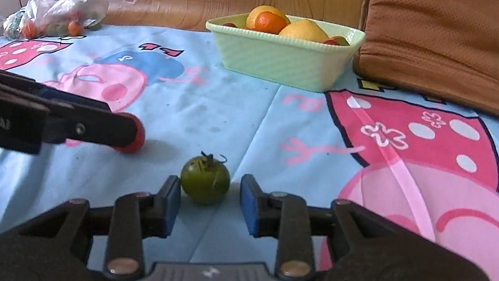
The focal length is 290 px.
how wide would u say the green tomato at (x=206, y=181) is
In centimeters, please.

roughly 2.4 cm

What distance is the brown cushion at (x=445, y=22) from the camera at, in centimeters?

Its depth is about 34.2 cm.

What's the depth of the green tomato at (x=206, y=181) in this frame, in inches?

Approximately 5.5 in.

